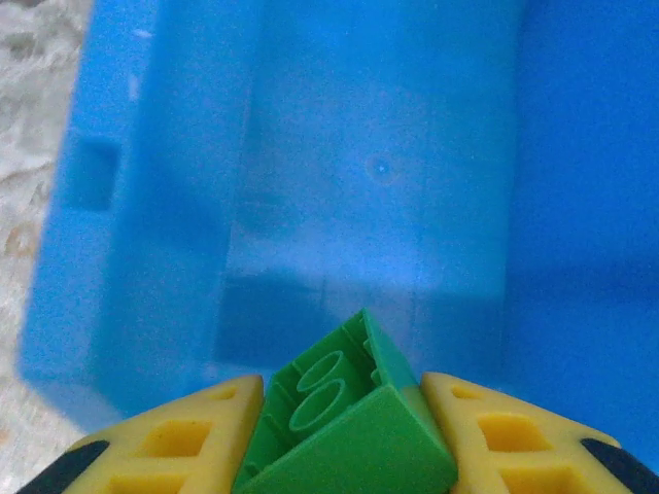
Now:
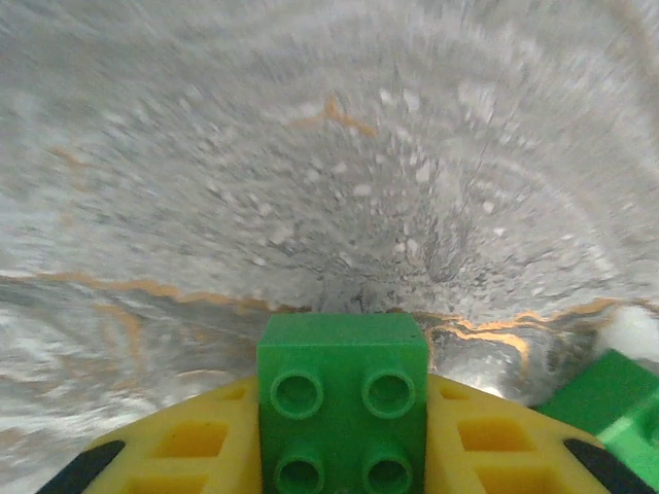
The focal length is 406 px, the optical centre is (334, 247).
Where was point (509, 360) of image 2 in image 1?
out of view
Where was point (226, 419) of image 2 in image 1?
on the gripper
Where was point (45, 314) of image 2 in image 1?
out of view
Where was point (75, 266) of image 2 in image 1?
out of view
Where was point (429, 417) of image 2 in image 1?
on the gripper
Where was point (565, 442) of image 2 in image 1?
on the gripper
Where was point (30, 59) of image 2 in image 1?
out of view
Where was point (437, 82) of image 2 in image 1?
out of view
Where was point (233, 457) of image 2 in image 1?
on the gripper
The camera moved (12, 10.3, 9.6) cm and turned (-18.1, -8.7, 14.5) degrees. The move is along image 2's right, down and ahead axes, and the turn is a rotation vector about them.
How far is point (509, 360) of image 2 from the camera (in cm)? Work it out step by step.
In image 1: out of view, so can't triangulate
Depth by eye: about 10.8 cm
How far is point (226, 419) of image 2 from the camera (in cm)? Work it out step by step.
In image 1: it moves with the camera, so can't triangulate
Depth by eye: about 7.1 cm
